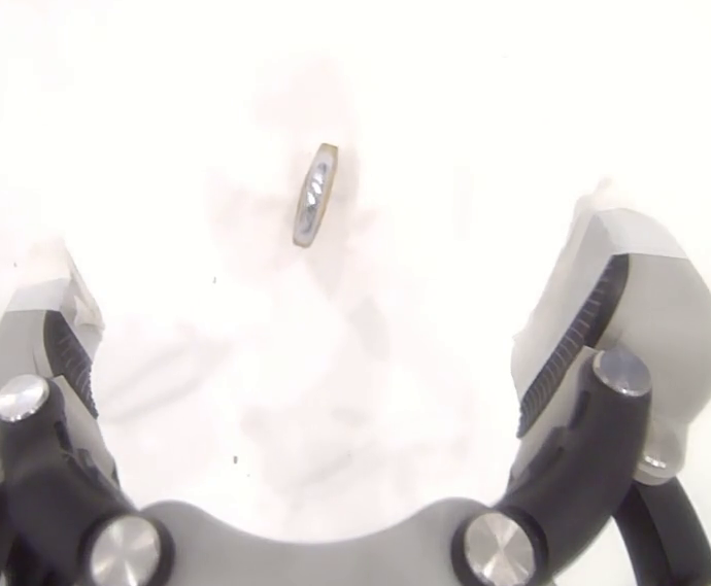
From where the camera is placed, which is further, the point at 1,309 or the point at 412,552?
the point at 1,309

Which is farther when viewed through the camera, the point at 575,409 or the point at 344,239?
the point at 344,239

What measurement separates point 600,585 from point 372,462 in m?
0.150

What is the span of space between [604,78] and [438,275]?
126mm

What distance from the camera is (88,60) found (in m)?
0.217

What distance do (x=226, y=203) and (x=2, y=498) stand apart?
0.579ft

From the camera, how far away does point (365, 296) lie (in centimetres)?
25.4

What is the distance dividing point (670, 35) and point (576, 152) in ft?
0.240

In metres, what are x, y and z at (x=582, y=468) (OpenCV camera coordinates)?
(0.031, 0.024, 0.073)

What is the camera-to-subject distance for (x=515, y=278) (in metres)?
0.255

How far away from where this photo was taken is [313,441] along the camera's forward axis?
0.271 metres

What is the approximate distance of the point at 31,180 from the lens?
0.229 m

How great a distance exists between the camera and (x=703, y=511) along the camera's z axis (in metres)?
0.292

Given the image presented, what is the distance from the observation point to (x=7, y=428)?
7.8 centimetres

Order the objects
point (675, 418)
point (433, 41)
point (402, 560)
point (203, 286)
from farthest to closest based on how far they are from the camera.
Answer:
point (203, 286) → point (433, 41) → point (675, 418) → point (402, 560)

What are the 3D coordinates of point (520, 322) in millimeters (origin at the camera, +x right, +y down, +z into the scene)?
(83, 15, 261)

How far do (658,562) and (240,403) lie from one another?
0.213 m

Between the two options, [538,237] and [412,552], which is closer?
[412,552]

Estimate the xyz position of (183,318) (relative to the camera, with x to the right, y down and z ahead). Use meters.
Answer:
(-0.087, 0.013, 0.251)

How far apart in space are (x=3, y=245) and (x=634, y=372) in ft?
0.890

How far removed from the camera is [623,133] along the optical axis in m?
0.240

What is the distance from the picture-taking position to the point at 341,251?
0.812 ft

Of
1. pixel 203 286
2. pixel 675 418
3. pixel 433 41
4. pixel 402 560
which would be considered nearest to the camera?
pixel 402 560
